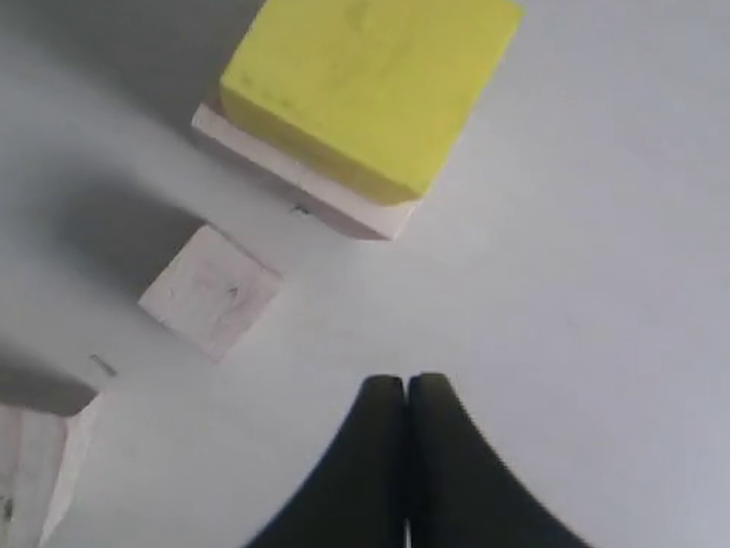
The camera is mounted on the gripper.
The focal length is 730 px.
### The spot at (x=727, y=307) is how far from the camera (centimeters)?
It's roughly 35.8 cm from the lens.

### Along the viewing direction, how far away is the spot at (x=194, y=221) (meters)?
The depth is 0.320 m.

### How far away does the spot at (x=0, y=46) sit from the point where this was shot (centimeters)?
30.7 cm or so.

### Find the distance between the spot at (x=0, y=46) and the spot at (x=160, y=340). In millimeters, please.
approx 138 mm

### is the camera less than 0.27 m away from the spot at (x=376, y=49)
Yep

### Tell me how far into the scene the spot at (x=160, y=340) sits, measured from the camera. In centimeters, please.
Looks like 31.9 cm.

